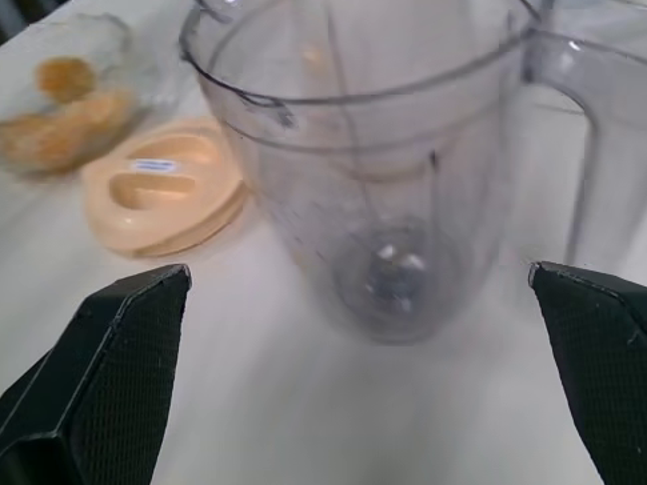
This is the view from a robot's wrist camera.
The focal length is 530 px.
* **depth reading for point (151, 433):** 7.7 cm
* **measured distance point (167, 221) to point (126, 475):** 31.4 cm
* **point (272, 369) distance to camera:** 29.3 cm
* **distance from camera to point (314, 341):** 29.8 cm
